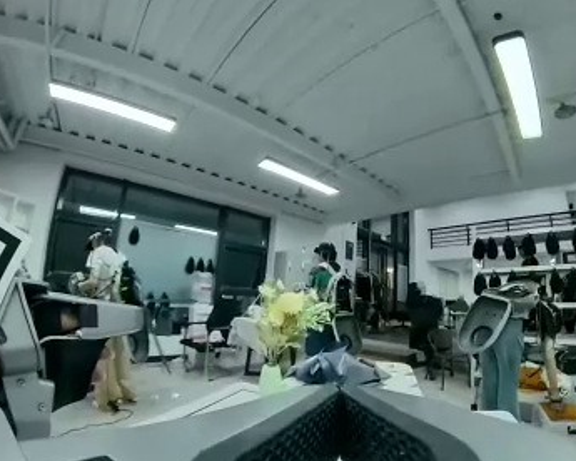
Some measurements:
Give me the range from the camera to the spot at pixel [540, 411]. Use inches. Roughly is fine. 36 inches
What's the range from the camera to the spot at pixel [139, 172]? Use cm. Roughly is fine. 343 centimetres
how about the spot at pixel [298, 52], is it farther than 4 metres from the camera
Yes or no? No
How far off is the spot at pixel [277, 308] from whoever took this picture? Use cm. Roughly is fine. 58 centimetres
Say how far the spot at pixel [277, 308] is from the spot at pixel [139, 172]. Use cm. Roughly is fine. 366 centimetres
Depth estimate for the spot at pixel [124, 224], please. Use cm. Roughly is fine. 350 centimetres
